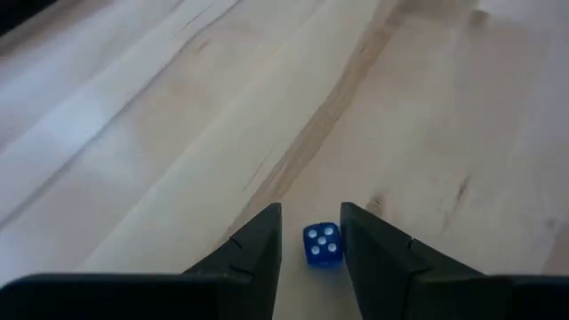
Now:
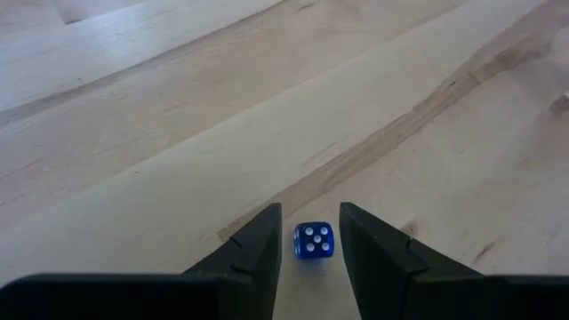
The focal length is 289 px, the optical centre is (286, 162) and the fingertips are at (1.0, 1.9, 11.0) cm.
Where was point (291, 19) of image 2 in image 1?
[194, 59]
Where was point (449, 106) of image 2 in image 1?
[368, 70]
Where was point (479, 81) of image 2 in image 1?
[389, 35]
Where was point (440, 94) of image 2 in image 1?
[354, 65]
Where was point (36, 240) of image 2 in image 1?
out of view
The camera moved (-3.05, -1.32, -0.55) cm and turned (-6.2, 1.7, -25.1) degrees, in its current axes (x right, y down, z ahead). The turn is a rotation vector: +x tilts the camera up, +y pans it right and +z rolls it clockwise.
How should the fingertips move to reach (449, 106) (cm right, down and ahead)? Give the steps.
Match in image 1: (368, 70)
Lens distortion: small
Corrected for the turn = (368, 70) rotated by (6.2, -1.7, 25.1) degrees = (400, 80)
Disparity in x = 400 - 449 = -49 px
Pixels from centre = 400 - 286 = 114 px
Depth = (focal length · move right - pixels from centre · move ahead) / disparity = (289 · (-3.05) - 114 · (-0.55)) / (-49) = (-881.45 - (-62.7)) / (-49) = -818.75 / (-49) = 16.7 cm
Right of the camera = (x - centre x) · depth / focal length = (449 - 286) · 16.7 / 289 = 9.4 cm
Down from the camera = (y - centre y) · depth / focal length = (106 - 162) · 16.7 / 289 = -3.2 cm
From the fingertips = (right, down, depth) - fingertips = (9.4, -3.2, 16.7) - (1.0, 1.9, 11.0) = (8.4, -5.1, 5.7) cm
Between the fingers? no
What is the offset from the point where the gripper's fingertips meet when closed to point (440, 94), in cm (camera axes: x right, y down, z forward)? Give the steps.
Match in image 1: (354, 65)
Lens distortion: small
Corrected for the turn = (354, 65) rotated by (6.2, -1.7, 25.1) degrees = (390, 69)
Disparity in x = 390 - 440 = -50 px
Pixels from centre = 390 - 286 = 104 px
Depth = (focal length · move right - pixels from centre · move ahead) / disparity = (289 · (-3.05) - 104 · (-0.55)) / (-50) = (-881.45 - (-57.2)) / (-50) = -824.25 / (-50) = 16.5 cm
Right of the camera = (x - centre x) · depth / focal length = (440 - 286) · 16.5 / 289 = 8.8 cm
Down from the camera = (y - centre y) · depth / focal length = (94 - 162) · 16.5 / 289 = -3.9 cm
From the fingertips = (right, down, depth) - fingertips = (8.8, -3.9, 16.5) - (1.0, 1.9, 11.0) = (7.8, -5.8, 5.5) cm
Between the fingers? no
